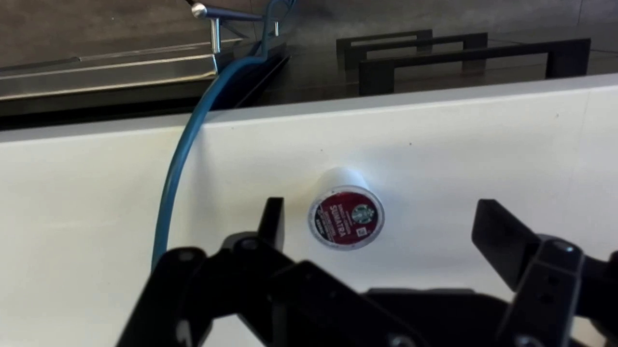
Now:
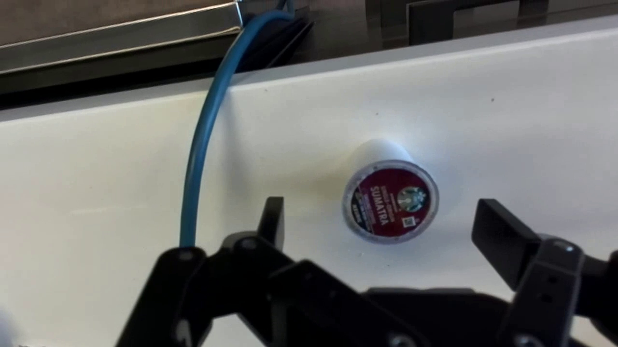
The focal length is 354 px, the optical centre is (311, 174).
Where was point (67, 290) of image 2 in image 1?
[40, 300]
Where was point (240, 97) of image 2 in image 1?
[212, 132]
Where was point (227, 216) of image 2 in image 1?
[195, 233]
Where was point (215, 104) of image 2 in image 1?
[190, 138]
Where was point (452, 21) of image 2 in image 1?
[393, 76]
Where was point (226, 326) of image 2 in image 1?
hidden
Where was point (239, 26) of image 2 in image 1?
[215, 72]
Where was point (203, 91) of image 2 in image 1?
[181, 126]
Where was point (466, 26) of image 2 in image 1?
[407, 80]
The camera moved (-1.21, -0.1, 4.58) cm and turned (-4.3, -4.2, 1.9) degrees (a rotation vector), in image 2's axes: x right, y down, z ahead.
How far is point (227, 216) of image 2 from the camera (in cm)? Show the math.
Match in image 1: (195, 233)
Lens distortion: small
Without the rotation = (195, 233) rotated by (4.3, 4.2, -1.9) degrees = (226, 208)
Disparity in y = 208 - 216 = -8 px, too small to triangulate
Depth by eye ~ 24.8 cm
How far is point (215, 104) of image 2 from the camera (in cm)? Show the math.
Match in image 1: (190, 138)
Lens distortion: small
Without the rotation = (190, 138) rotated by (4.3, 4.2, -1.9) degrees = (216, 116)
Disparity in y = 116 - 104 = 12 px
Pixels from centre = 116 - 174 = -58 px
Depth = (focal length * move down - pixels from centre * move ahead) / disparity = (354 * (-0.1) - (-58) * 4.58) / 12 = (-35.4 - (-265.64)) / 12 = 230.24 / 12 = 19.2 cm
